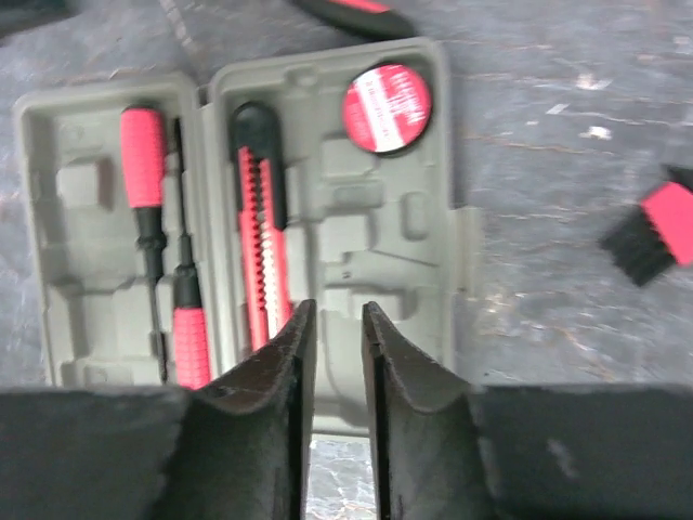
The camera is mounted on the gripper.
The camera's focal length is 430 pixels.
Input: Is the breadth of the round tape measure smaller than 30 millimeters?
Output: no
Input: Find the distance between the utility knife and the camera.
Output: approximately 233 millimeters
